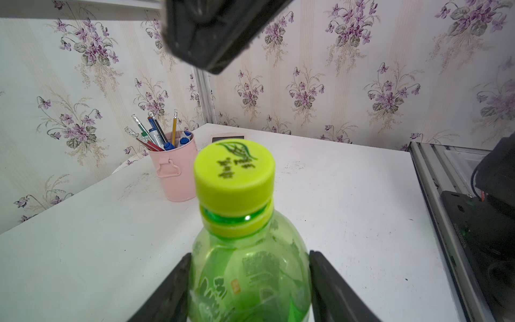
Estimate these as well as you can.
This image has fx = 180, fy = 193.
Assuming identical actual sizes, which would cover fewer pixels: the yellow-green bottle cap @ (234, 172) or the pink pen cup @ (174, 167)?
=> The pink pen cup
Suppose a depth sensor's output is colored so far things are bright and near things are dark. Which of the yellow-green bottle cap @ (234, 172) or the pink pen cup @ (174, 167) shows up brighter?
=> The pink pen cup
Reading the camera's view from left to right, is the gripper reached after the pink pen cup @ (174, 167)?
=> Yes
